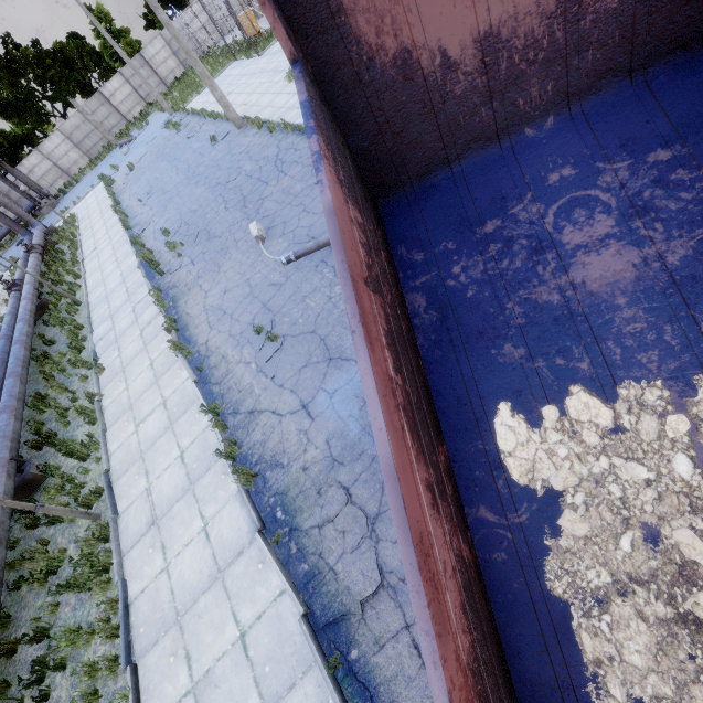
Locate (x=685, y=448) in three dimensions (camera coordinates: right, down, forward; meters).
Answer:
(2.08, 0.60, 2.20)

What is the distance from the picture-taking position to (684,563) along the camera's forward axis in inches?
83.1

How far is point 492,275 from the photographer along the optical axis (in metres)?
2.92

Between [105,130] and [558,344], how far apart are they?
4678 centimetres

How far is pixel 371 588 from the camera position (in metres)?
4.76

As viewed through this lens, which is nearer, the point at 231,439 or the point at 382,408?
the point at 382,408

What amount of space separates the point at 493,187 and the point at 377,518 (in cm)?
457

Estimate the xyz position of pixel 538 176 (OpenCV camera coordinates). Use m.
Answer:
(1.54, -1.45, 2.92)

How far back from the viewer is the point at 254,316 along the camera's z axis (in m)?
9.42

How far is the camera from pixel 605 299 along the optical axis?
256 centimetres

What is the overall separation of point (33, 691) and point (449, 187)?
11.0 m

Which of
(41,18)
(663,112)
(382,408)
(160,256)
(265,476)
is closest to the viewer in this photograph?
(382,408)

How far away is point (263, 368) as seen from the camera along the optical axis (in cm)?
808

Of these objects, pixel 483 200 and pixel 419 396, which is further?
pixel 483 200

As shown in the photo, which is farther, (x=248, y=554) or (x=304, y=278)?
(x=304, y=278)

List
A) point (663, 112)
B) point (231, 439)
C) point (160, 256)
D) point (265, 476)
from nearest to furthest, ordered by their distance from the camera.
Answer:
1. point (663, 112)
2. point (265, 476)
3. point (231, 439)
4. point (160, 256)

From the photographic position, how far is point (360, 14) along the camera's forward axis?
7.96 feet

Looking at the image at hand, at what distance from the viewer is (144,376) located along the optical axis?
1050 centimetres

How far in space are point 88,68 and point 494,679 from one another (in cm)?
5930

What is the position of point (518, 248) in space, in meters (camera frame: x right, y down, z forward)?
(1.36, -0.84, 2.88)

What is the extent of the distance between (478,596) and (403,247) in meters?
2.76

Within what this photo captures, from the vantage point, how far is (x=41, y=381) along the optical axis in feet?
43.7

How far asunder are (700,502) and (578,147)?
2.66 m
